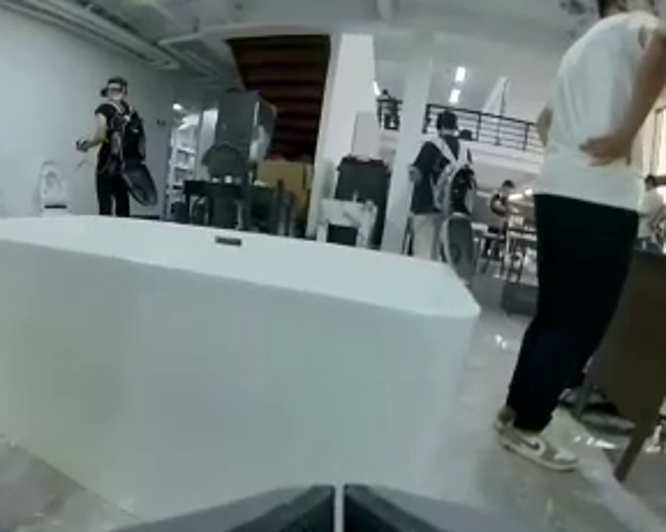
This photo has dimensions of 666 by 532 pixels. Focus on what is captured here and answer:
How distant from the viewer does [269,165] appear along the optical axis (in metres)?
3.551

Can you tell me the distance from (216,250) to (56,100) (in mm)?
3531

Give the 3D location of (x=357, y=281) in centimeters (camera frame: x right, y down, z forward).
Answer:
(7.2, 4.4, 104.0)

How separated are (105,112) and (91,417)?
9.427 ft

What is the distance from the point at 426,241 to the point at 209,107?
4.167m

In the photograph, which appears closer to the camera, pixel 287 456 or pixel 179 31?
pixel 287 456

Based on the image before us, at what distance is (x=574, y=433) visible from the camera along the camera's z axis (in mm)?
1112

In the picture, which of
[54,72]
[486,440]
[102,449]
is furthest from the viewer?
[54,72]

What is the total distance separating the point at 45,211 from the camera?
9.743 ft

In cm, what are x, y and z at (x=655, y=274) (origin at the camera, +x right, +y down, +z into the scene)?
(106.4, -0.4, 90.7)

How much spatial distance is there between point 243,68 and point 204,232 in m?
3.818

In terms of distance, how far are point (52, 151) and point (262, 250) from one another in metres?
3.527

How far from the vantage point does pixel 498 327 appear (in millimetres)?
2602

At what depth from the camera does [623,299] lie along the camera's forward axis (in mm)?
1070

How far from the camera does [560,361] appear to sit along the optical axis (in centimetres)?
95.5

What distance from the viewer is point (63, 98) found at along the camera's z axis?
3.061 meters

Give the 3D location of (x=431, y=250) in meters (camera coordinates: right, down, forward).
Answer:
(0.762, -0.125, 2.665)

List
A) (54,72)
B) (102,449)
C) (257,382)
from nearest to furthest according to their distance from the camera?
1. (257,382)
2. (102,449)
3. (54,72)

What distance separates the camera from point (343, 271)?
3.489ft

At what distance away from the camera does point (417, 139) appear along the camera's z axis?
3175mm

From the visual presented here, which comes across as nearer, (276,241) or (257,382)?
(257,382)

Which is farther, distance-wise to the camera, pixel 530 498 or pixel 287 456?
pixel 530 498

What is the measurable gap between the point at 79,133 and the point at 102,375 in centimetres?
406.5
